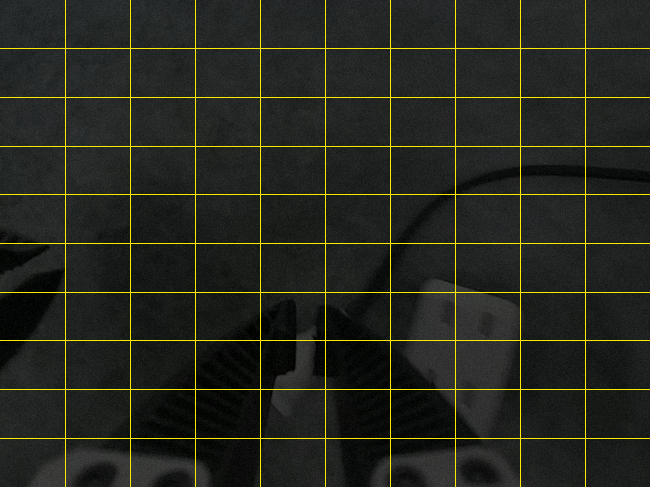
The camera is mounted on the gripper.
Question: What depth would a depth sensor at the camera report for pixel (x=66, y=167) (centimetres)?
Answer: 21.4 centimetres.

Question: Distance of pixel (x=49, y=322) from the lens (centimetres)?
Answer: 19.8 centimetres.

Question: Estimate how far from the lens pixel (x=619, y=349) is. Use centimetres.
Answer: 15.6 centimetres.

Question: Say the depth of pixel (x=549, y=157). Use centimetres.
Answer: 17.3 centimetres.

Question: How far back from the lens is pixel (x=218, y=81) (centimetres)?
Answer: 20.9 centimetres.

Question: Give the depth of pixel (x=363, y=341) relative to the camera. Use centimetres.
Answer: 11.4 centimetres.

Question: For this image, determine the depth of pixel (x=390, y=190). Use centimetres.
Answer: 18.2 centimetres.

